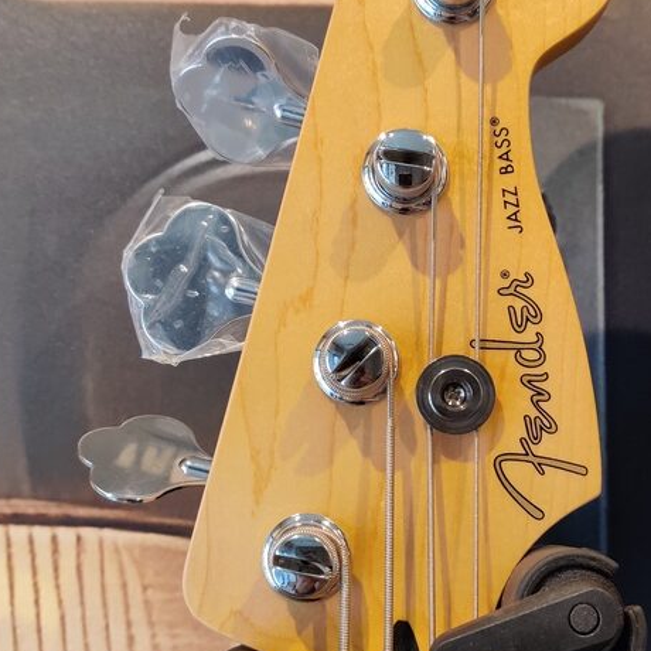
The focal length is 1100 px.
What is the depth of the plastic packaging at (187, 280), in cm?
27.7
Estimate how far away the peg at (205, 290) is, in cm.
27.7
